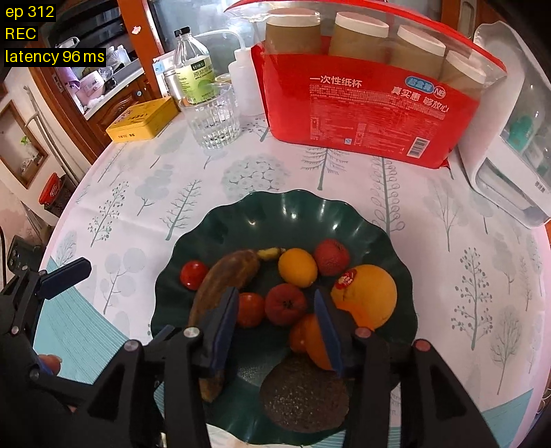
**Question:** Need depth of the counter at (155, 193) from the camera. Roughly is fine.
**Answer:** 27 centimetres

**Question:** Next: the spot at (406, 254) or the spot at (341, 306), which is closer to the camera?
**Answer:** the spot at (341, 306)

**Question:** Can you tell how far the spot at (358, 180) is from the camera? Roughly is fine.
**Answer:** 25 centimetres

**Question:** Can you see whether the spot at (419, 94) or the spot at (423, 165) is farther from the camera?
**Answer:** the spot at (423, 165)

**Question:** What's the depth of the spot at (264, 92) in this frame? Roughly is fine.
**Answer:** 22 centimetres

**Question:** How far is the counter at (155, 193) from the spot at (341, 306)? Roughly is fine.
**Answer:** 29 centimetres

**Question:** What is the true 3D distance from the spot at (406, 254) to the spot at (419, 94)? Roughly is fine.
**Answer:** 18 centimetres

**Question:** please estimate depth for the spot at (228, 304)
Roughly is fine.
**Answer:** 10 centimetres

